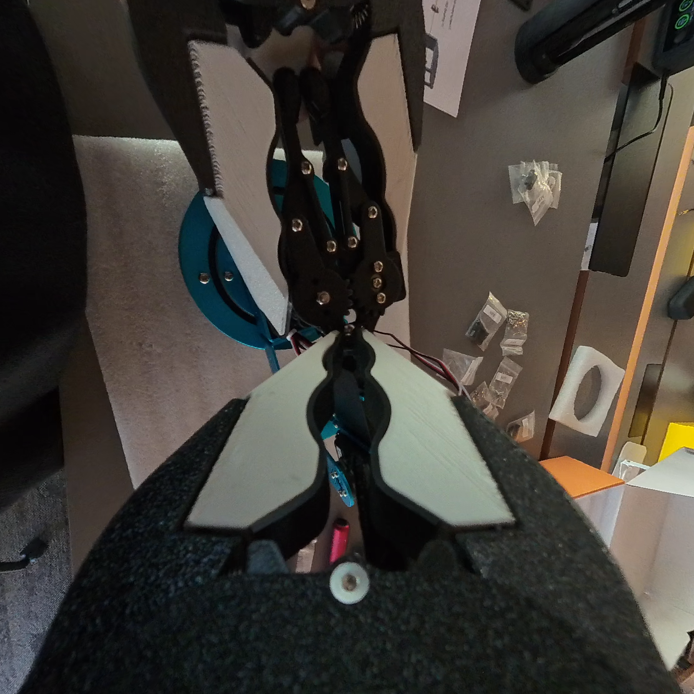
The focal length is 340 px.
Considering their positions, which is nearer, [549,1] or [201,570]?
[201,570]

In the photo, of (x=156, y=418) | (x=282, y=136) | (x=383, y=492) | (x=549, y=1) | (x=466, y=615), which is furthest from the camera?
(x=549, y=1)

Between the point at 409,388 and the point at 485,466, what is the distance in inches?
1.23

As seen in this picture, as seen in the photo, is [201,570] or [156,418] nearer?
[201,570]

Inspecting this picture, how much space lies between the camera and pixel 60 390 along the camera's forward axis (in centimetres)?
25.5

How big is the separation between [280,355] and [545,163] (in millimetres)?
383

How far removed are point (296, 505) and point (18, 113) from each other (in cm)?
26.6

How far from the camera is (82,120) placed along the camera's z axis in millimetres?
241

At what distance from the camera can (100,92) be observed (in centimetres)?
24.3

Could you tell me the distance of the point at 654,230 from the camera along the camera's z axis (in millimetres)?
528

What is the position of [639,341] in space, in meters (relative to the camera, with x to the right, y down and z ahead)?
(0.913, -0.012, 1.036)

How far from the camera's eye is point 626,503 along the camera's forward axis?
0.528 metres

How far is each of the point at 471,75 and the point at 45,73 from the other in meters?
0.352

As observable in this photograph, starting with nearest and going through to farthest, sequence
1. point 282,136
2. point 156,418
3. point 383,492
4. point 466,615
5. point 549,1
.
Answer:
point 466,615 → point 383,492 → point 282,136 → point 156,418 → point 549,1

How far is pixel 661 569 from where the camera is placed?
0.635 metres

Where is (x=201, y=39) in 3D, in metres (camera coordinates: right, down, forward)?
(-0.043, -0.090, 0.106)

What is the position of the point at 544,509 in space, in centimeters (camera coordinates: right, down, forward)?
(3.9, 3.2, 6.3)

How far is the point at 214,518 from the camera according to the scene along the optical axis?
0.063m

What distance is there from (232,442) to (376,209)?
116 mm

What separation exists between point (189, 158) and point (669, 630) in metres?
0.985

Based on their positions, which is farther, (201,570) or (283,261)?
(283,261)

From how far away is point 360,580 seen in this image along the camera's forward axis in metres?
0.050

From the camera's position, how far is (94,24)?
0.237 meters
